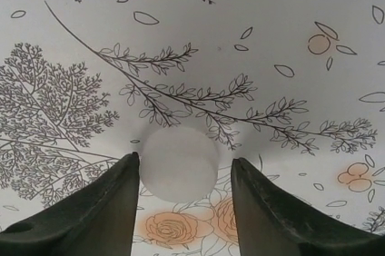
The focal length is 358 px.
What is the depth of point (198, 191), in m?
0.14
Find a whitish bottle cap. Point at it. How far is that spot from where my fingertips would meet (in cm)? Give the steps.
Where the fingertips would meet: at (184, 163), depth ≈ 14.9 cm
Whitish bottle cap: at (178, 163), depth ≈ 13.5 cm
Forward = object depth − fingertip depth = 13.5 − 14.9 = -1.4 cm
Right of the fingertips ≈ -0.2 cm
Down from the fingertips ≈ -0.2 cm
Straight-line distance = √(forward² + right² + down²) = √((-1.4)² + (-0.2)² + (-0.2)²) = 1.4 cm
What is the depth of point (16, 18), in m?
0.12
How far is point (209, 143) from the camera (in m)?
0.14
